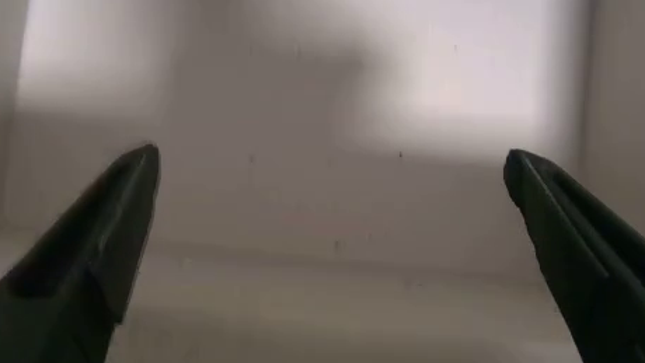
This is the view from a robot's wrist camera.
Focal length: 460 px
Query: distance camera pixel (107, 201)
Reply in plain English.
Result: 9.9 cm from the camera.
Query: distance camera pixel (222, 104)
Reply in plain English.
Result: 25.7 cm from the camera.
Query: distance camera pixel (621, 259)
Reply in plain English.
Result: 9.3 cm from the camera.
Query: distance camera pixel (445, 209)
Reply in plain English.
Result: 27.0 cm from the camera.
Query: distance camera pixel (624, 90)
Reply in plain English.
Result: 23.3 cm from the camera.
Query: distance camera pixel (295, 74)
Reply in plain English.
Result: 26.1 cm from the camera.
Query: What's the depth of pixel (362, 201) in this frame? Reply in plain English.
Result: Roughly 26.5 cm from the viewpoint.
